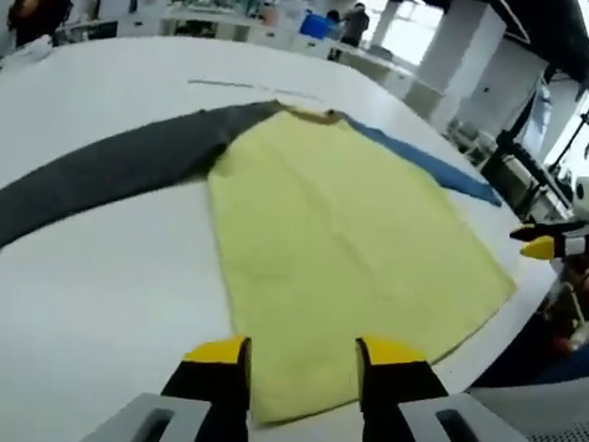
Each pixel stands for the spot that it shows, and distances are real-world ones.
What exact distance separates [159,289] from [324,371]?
0.123m

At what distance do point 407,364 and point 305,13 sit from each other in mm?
2692

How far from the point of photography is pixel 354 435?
0.122 meters

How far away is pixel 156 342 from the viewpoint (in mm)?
133

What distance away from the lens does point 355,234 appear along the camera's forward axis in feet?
0.837

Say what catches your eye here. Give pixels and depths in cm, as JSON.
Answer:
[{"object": "white table", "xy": [81, 296], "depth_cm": 13.1}]

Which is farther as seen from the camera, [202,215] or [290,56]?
[290,56]

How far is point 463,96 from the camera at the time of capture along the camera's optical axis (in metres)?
3.181

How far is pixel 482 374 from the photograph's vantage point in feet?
0.572

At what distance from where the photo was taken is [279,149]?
1.067 feet

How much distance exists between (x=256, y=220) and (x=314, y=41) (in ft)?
8.166

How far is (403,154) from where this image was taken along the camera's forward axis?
1.492ft

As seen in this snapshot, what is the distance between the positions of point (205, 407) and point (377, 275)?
0.640 feet

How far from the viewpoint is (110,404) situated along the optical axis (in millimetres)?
94

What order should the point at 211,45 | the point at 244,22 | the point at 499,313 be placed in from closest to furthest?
the point at 499,313 < the point at 211,45 < the point at 244,22

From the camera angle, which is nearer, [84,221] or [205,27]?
[84,221]

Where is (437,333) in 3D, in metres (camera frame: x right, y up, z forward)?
(0.128, -0.100, 0.195)

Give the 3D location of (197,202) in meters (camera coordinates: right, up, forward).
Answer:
(-0.087, 0.017, 0.225)
